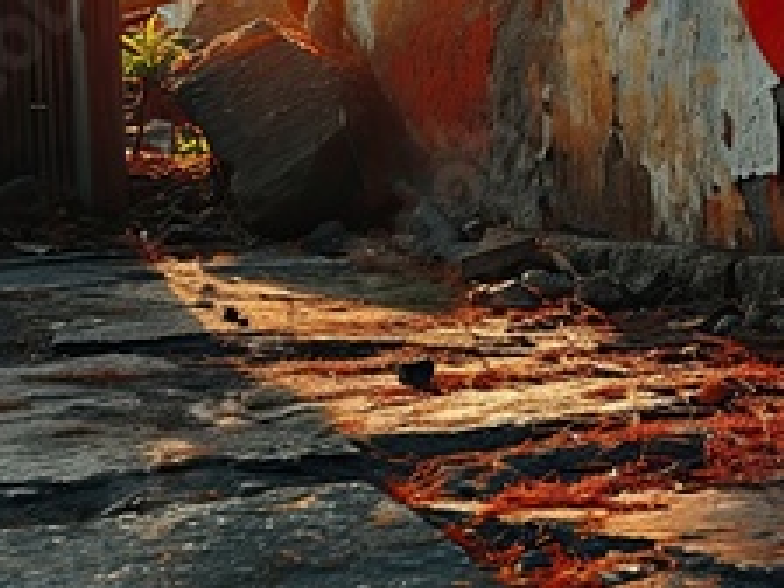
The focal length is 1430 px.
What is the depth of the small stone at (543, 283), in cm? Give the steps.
Endpoints: (518, 280), (575, 288)
Real size ≈ 14.2 cm
Size in the image = sqrt((575 - 518)^2 + (288 - 280)^2) = 58 px
Distance from the camera = focal length * real size / size in the image = 1430 * 14.2 / 58 = 350.1 cm
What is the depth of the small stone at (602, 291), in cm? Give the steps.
Endpoints: (575, 281), (630, 299)
Real size ≈ 13.5 cm
Size in the image = sqrt((630 - 575)^2 + (299 - 281)^2) = 58 px
Distance from the camera = focal length * real size / size in the image = 1430 * 13.5 / 58 = 332.8 cm
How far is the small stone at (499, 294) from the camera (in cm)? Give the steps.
Endpoints: (467, 297), (537, 295)
Real size ≈ 17.0 cm
Size in the image = sqrt((537 - 467)^2 + (297 - 295)^2) = 70 px
Distance from the camera = focal length * real size / size in the image = 1430 * 17.0 / 70 = 347.3 cm
